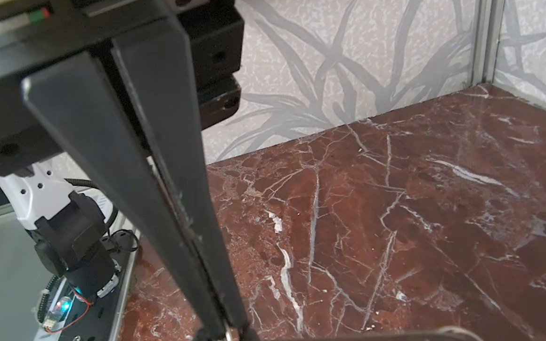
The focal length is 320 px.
Estimate depth: the spot at (395, 231). Answer in a sentence.

From where the picture was taken, the spot at (395, 231) is about 45.2 centimeters away.

Estimate depth: the spot at (379, 170). Answer in a sentence.

From where the picture was taken, the spot at (379, 170) is about 55.5 centimeters away.

Estimate depth: the spot at (81, 274). Answer in a sentence.

From where the picture was taken, the spot at (81, 274) is about 40.0 centimeters away.

Estimate depth: the spot at (262, 31). Answer in a sentence.

From where the picture was taken, the spot at (262, 31) is about 63.2 centimeters away.

